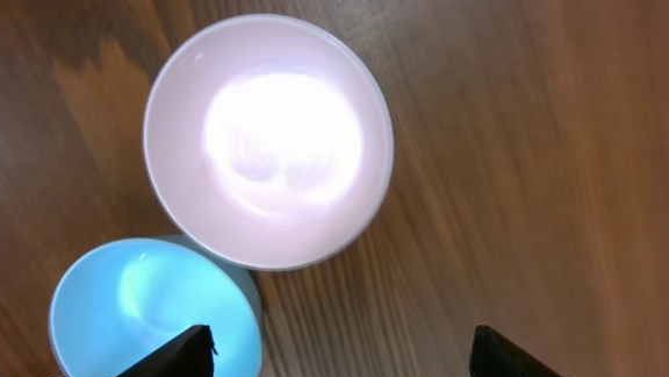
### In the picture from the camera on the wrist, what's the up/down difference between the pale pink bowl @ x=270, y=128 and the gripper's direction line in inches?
up 0.7

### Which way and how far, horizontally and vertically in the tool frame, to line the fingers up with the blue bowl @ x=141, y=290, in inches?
left 5.3 / down 3.4

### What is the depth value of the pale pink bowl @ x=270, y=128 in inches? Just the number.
8.8

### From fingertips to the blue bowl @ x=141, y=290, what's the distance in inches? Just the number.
8.2

